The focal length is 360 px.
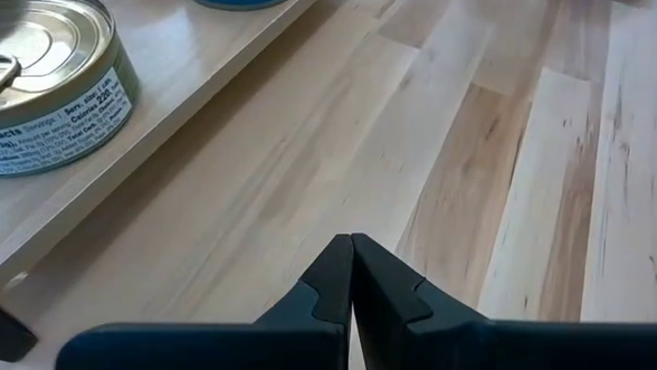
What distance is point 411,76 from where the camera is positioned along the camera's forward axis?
259 mm

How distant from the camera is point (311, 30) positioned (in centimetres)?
28.6

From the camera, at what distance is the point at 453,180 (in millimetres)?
207

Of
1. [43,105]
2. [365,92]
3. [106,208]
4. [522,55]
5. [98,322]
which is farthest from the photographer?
[522,55]

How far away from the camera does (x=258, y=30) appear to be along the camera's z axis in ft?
0.678

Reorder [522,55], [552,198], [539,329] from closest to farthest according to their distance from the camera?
[539,329]
[552,198]
[522,55]

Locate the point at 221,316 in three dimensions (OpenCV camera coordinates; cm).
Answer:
(-4.7, 5.8, 15.6)

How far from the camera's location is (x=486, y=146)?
0.224m

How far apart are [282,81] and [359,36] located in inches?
3.17

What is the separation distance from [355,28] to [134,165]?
0.208m

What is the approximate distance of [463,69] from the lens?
26.8 cm

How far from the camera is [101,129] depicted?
0.484 feet

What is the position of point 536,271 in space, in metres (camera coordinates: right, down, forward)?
(0.102, 0.042, 0.178)

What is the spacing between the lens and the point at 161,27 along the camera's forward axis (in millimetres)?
203

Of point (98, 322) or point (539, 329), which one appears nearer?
point (539, 329)

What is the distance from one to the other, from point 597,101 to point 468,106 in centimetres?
9.5

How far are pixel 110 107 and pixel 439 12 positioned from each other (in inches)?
10.75

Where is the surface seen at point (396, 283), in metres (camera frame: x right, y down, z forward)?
(0.014, 0.020, 0.073)

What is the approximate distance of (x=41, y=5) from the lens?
0.151 metres

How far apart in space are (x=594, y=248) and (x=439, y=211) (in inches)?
3.16

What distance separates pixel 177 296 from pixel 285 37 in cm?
20.5

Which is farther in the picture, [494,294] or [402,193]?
[402,193]

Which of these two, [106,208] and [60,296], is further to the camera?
[106,208]
